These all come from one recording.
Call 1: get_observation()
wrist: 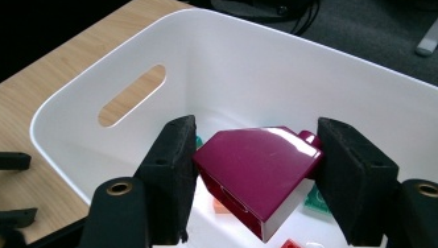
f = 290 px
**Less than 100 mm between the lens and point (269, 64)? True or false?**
false

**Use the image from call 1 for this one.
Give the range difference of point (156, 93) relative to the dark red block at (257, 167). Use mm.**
205

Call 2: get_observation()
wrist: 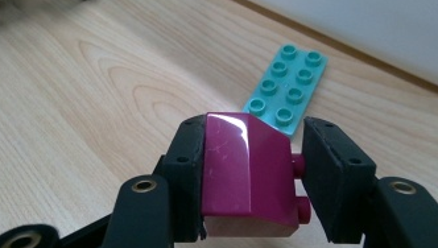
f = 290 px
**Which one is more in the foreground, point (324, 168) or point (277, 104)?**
point (324, 168)

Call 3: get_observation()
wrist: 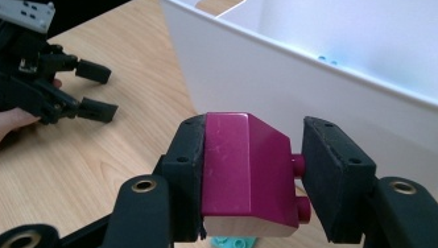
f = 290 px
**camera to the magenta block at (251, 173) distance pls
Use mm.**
85

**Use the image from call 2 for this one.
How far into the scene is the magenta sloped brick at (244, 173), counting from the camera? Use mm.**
85

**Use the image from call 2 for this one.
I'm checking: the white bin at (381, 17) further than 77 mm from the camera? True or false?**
true

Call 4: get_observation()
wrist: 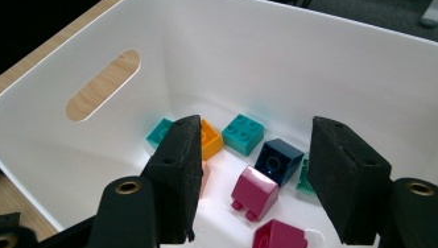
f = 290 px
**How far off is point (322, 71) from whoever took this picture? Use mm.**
211

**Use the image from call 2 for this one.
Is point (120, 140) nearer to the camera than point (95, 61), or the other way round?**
point (120, 140)

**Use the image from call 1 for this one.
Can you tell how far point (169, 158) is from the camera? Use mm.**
76

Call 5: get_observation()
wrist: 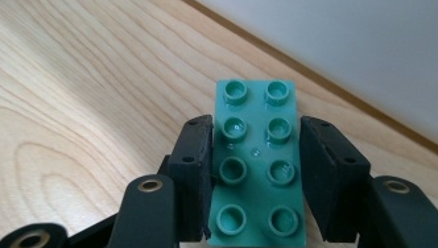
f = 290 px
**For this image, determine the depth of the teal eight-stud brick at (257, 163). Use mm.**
95

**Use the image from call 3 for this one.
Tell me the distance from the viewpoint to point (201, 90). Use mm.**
273

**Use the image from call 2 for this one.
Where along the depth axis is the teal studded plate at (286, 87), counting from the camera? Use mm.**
168

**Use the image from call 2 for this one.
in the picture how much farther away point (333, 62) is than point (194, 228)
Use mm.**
110

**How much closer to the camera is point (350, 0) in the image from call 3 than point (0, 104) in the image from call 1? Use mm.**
161

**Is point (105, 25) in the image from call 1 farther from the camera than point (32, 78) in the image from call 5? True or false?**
true

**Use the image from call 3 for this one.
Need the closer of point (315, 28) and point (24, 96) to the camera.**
point (24, 96)

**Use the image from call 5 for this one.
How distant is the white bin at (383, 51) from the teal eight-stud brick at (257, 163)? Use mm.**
56

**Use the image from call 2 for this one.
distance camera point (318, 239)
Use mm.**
128

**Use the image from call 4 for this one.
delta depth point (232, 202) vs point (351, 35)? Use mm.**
83

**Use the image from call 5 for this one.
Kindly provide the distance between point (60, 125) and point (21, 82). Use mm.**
37

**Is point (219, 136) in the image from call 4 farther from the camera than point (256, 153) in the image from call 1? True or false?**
true

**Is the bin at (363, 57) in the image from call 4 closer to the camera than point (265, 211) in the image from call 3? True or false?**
false

